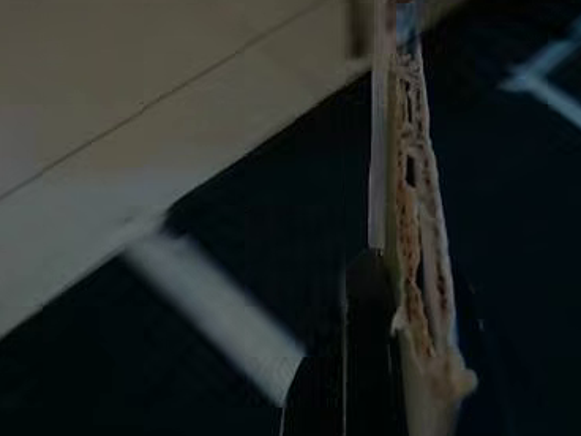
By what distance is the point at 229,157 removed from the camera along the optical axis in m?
0.92

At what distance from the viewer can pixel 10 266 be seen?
2.817 ft

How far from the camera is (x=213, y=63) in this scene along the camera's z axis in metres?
1.01

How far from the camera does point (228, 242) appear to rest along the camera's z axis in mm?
840

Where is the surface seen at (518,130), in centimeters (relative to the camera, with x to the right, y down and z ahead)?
(33.2, -12.7, 90.3)

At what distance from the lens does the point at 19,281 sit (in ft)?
2.78

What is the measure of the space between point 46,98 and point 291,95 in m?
0.36

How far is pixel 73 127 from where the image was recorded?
0.95 metres

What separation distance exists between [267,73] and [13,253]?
17.41 inches

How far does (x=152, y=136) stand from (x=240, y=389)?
391 mm

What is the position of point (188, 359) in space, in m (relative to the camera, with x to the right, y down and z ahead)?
(-0.115, 0.162, 0.770)

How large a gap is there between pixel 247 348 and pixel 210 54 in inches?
19.19

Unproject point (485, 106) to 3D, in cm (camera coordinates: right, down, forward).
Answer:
(29.0, -16.5, 92.5)

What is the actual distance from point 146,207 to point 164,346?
19.9 cm

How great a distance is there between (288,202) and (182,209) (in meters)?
0.14

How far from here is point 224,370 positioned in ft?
2.50

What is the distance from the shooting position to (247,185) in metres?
0.88

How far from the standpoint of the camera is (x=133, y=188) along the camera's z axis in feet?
2.95
